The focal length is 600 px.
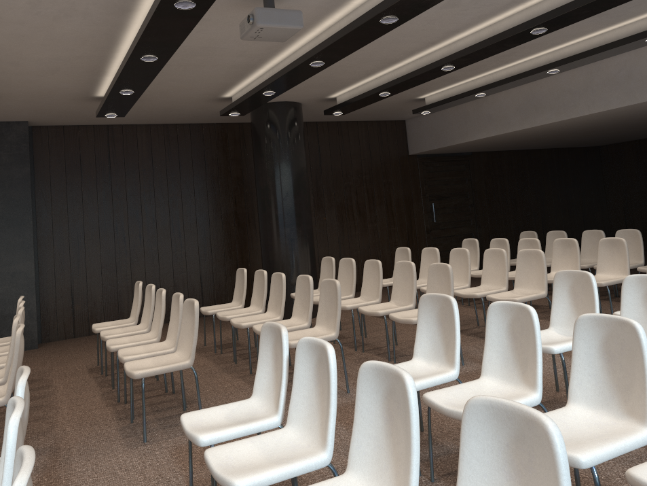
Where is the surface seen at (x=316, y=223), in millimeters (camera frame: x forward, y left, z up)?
(10704, 134, 358)

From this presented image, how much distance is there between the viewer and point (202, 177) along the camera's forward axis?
978cm

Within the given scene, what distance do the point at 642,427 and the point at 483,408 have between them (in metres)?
1.16

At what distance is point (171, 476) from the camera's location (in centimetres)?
379

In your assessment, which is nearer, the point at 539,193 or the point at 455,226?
the point at 455,226

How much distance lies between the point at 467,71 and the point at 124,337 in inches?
205

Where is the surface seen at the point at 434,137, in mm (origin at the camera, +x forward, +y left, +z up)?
(10821, -2042, 1931)

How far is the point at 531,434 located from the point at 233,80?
601 centimetres

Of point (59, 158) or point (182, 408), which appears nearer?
point (182, 408)

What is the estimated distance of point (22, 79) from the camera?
19.8ft

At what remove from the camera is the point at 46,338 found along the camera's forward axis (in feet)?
28.9

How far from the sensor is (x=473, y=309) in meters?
8.28

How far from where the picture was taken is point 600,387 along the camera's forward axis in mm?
2841

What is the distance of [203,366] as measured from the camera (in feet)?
21.3

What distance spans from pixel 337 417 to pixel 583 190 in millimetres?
11175

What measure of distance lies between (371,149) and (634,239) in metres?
4.88

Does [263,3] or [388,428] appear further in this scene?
[263,3]

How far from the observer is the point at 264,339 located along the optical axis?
3494 mm

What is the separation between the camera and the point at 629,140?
13.0 metres

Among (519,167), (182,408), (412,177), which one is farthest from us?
(519,167)

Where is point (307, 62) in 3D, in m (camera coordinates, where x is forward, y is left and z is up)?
(5.53, 0.16, 1.72)

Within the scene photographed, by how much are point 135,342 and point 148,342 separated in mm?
115

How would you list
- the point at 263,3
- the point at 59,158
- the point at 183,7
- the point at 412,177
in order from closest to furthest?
the point at 183,7 → the point at 263,3 → the point at 59,158 → the point at 412,177
